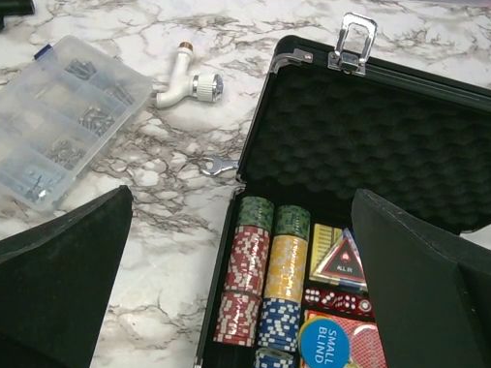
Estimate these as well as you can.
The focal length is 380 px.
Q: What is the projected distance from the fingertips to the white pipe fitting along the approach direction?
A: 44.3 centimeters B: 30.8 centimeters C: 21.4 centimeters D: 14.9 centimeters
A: B
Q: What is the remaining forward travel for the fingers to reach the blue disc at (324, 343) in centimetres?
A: 1.3 centimeters
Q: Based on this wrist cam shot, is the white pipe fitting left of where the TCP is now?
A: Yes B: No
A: A
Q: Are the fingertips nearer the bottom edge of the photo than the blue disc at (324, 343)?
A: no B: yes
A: A
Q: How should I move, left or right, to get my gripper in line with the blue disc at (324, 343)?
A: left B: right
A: B
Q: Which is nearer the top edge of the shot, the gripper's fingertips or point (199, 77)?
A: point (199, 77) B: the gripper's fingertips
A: A
